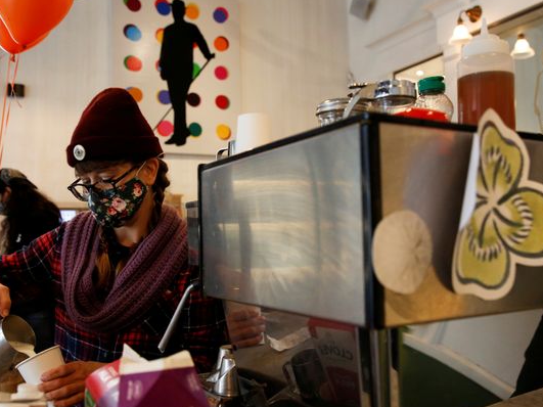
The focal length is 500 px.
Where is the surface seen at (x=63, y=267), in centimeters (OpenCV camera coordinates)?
(-57, 18, 137)

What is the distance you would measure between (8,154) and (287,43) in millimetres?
2428

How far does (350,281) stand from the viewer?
0.49 m

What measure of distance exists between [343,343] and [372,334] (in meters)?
0.09

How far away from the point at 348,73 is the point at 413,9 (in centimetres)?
89

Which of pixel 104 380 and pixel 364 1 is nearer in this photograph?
pixel 104 380

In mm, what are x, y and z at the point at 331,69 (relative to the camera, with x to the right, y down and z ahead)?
(544, -1216, 4608)

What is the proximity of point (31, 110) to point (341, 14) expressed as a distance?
2.82 m

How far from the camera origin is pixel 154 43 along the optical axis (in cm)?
383

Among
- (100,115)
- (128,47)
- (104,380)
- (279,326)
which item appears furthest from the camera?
(128,47)

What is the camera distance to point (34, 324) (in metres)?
1.51

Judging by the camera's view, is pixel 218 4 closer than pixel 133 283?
No

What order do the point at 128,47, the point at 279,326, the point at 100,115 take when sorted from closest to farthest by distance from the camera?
the point at 279,326, the point at 100,115, the point at 128,47

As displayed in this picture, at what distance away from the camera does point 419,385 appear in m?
0.69

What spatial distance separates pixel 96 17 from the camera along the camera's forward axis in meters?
3.72

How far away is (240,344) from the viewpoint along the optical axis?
792 millimetres

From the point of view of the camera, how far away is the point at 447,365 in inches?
26.5

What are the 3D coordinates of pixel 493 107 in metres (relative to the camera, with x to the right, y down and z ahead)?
(0.29, -0.13, 0.67)

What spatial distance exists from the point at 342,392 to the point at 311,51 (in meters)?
4.24

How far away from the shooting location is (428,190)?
1.69 ft

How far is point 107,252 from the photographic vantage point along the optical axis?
4.46 feet

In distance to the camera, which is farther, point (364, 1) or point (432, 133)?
point (364, 1)

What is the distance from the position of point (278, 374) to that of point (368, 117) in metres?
0.42
